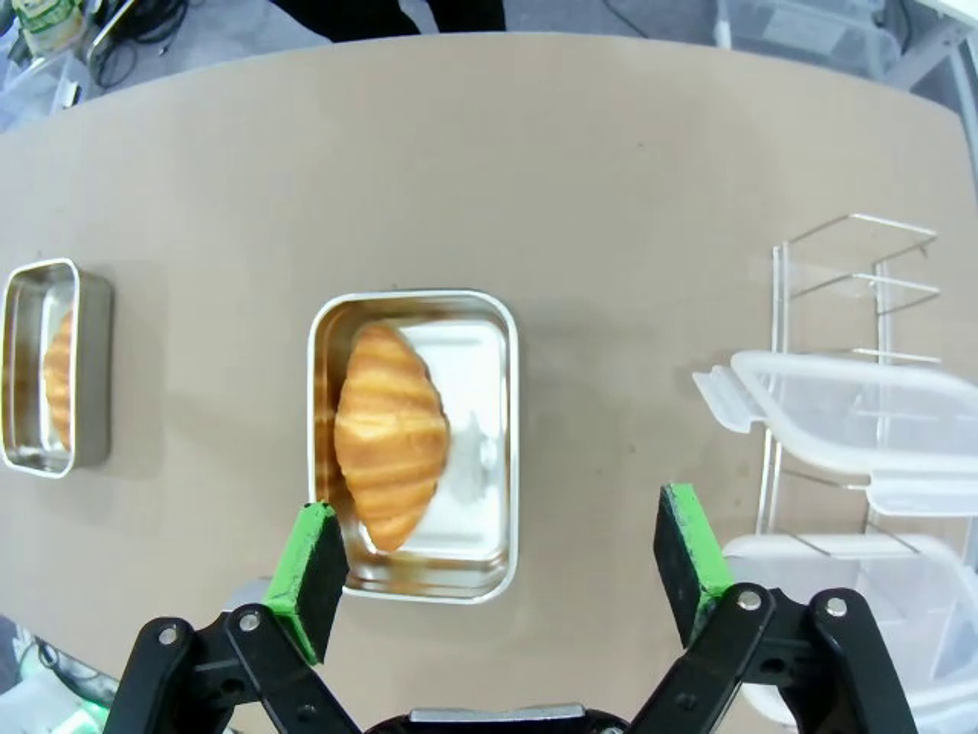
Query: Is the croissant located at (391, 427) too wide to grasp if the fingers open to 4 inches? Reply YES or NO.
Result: NO
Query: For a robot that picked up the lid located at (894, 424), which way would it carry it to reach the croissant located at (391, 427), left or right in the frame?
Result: left
